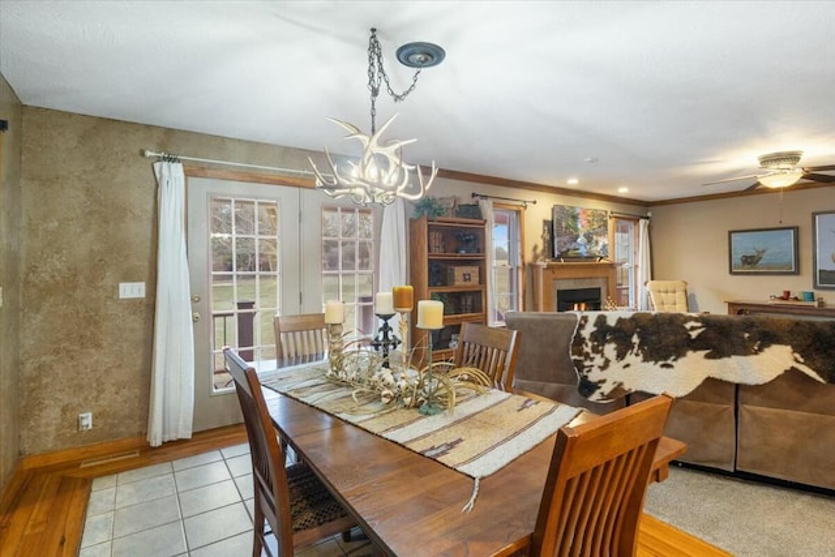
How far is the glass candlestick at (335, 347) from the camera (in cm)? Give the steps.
Opposite edges: (335, 324), (336, 372)
Physical size ≈ 23.7 cm
Size in the image = √((336 − 335)² + (372 − 324)²) = 48 px
Focal length ≈ 420 px
Distance = focal length × physical size ÷ size in the image = 420 × 23.7 ÷ 48 = 207.4 cm
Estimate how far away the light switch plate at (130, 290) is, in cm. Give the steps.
Opposite edges: (118, 290), (146, 290)
Physical size ≈ 20.9 cm
Size in the image = 146 − 118 = 28 px
Distance = focal length × physical size ÷ size in the image = 420 × 20.9 ÷ 28 = 313.5 cm
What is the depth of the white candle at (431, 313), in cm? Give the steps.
Opposite edges: (430, 299), (430, 330)
Physical size ≈ 11.7 cm
Size in the image = 330 − 299 = 31 px
Distance = focal length × physical size ÷ size in the image = 420 × 11.7 ÷ 31 = 158.5 cm
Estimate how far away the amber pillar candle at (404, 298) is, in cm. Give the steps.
Opposite edges: (403, 285), (403, 312)
Physical size ≈ 12.0 cm
Size in the image = 312 − 285 = 27 px
Distance = focal length × physical size ÷ size in the image = 420 × 12.0 ÷ 27 = 186.7 cm
